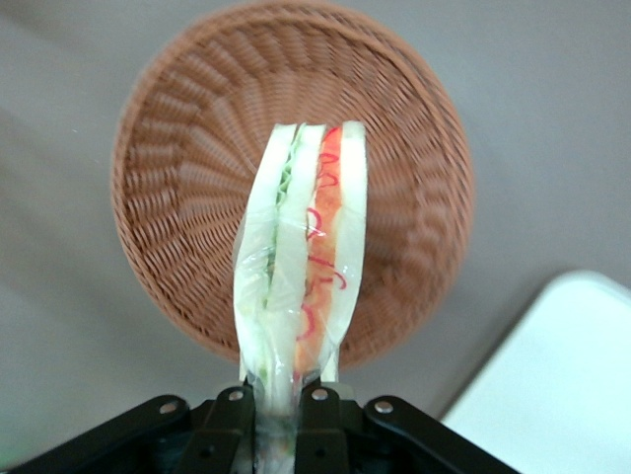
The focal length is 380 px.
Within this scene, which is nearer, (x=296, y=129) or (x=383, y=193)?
(x=296, y=129)

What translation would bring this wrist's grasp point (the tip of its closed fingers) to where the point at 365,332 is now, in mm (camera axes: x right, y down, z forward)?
(52, 23, 157)

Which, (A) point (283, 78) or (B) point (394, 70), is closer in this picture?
(B) point (394, 70)

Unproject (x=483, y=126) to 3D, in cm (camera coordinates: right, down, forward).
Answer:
(13.6, -9.4, 31.2)

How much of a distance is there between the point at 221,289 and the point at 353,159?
0.770 ft

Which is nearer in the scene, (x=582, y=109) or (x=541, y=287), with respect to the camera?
(x=582, y=109)

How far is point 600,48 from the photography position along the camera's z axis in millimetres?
288

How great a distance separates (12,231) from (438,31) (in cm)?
46.9

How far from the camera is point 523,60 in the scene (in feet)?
0.980

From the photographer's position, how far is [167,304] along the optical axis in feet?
1.110

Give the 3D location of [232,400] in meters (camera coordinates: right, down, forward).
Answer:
(-0.026, 0.047, 0.113)

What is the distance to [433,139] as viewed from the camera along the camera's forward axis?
27.7 cm

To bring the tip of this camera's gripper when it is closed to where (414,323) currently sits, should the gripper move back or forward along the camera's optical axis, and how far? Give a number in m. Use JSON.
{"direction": "forward", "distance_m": 0.133}

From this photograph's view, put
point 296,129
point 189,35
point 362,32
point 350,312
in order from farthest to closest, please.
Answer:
point 189,35 → point 362,32 → point 296,129 → point 350,312

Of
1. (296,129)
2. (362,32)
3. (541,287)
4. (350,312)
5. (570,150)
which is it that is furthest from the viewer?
(541,287)

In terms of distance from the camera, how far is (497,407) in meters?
0.358

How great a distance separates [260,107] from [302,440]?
0.293 m

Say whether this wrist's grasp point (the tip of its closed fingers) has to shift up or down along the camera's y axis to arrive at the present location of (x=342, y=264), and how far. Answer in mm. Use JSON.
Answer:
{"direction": "up", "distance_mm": 43}

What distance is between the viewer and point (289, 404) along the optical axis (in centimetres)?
13.3

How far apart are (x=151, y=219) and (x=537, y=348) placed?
0.366 metres

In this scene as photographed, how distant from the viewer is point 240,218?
0.348 meters

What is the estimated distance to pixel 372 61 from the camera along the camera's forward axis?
0.904 feet

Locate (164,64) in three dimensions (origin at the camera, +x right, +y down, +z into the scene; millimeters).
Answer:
(-118, -136, 292)

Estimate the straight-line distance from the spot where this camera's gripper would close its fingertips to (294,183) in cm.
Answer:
8.0

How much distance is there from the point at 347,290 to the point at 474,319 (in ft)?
0.779

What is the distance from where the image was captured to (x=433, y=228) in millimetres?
297

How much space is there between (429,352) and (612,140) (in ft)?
0.756
